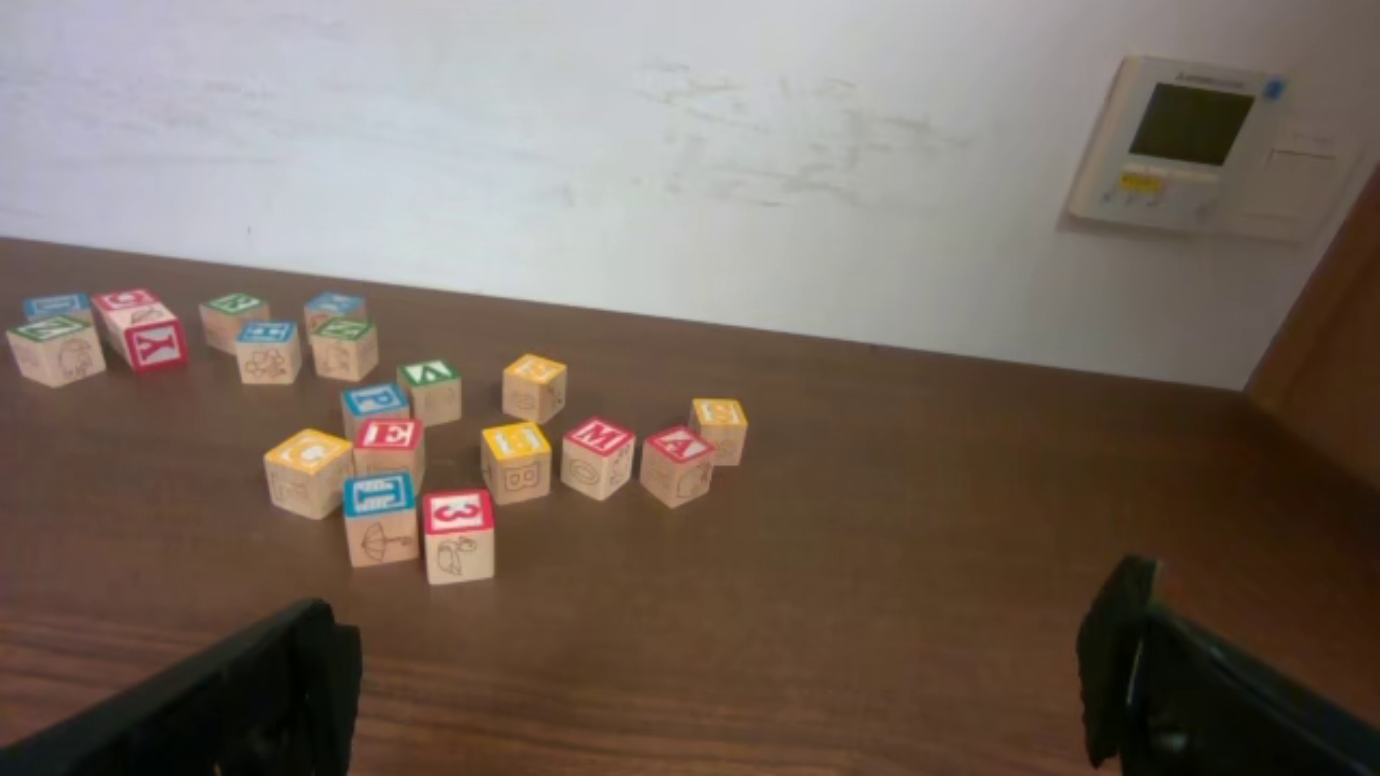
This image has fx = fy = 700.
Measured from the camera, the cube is 15.4 inches away.
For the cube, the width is 1.6 inches.
